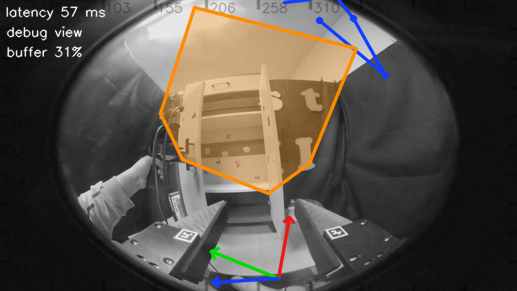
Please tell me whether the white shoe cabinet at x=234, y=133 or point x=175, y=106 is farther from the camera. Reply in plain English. My answer is point x=175, y=106.
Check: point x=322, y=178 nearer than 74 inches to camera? Yes
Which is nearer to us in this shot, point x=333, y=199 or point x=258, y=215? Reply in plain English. Point x=258, y=215 is the nearer one.
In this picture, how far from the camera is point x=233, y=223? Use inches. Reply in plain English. It's 29.6 inches away.
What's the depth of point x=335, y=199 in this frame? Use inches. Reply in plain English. Maybe 41.3 inches.
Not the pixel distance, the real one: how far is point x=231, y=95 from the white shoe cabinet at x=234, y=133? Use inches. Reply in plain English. The distance is about 13.2 inches.
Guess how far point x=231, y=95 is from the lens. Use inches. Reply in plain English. Depth: 29.1 inches.
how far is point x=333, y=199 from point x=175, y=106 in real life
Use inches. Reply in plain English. Best guess: 78.2 inches.
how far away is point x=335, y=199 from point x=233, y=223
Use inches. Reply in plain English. I'd say 38.8 inches.
